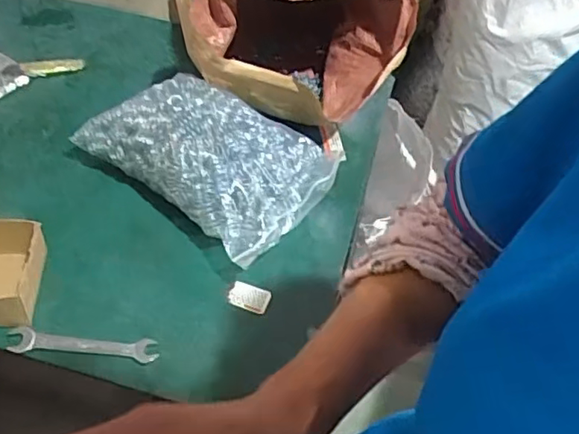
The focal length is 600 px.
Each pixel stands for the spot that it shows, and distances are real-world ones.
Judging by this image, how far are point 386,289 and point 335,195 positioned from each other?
394mm

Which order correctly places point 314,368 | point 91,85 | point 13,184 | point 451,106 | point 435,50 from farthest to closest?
point 435,50 > point 451,106 > point 91,85 > point 13,184 > point 314,368

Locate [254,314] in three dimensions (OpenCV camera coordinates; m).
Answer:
(-0.036, 0.100, 0.611)

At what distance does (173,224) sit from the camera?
658 mm

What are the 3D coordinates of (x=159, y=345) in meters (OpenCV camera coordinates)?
(-0.124, 0.122, 0.568)

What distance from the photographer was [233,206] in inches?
24.42

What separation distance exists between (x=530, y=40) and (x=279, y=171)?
104.5cm

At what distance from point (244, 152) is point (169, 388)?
0.826 ft

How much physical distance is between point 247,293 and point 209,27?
29.7cm

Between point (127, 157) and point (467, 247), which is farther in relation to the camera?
point (127, 157)

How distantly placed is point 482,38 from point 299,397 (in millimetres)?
1449

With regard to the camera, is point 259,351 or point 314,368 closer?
point 314,368

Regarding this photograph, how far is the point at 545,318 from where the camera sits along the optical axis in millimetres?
195

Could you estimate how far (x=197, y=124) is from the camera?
2.066 feet

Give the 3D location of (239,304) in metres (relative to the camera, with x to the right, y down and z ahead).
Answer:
(-0.051, 0.089, 0.612)

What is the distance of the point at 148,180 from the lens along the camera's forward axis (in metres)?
0.65

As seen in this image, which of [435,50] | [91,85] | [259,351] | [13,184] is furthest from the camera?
[435,50]

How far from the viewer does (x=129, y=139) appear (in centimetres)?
63.9

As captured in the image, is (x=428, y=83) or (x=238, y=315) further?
(x=428, y=83)

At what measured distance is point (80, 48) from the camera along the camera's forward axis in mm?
818

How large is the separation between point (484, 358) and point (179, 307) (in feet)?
1.40

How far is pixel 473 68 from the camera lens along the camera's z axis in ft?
5.14

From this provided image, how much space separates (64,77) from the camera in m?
0.78
